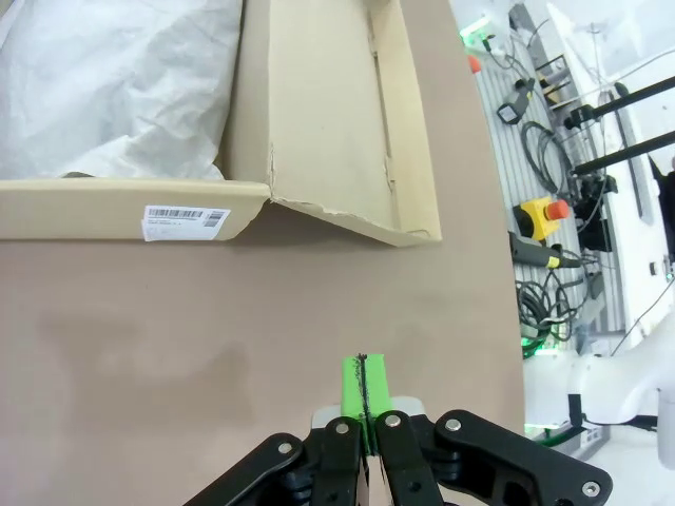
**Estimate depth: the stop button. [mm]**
about 685 millimeters

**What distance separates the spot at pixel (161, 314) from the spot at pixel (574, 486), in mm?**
about 277 millimeters

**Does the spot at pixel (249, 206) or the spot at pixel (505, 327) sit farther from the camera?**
the spot at pixel (505, 327)

